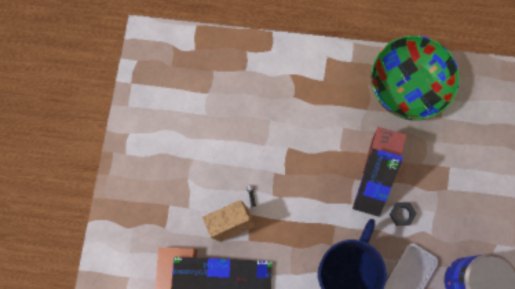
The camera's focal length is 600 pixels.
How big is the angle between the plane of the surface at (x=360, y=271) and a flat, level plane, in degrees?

0°

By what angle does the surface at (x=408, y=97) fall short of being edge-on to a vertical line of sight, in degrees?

90°

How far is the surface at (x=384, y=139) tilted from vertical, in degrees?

90°

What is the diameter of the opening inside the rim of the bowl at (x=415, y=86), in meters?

0.123 m

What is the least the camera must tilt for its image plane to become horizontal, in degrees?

14°

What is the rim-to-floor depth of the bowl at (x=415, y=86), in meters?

0.040 m

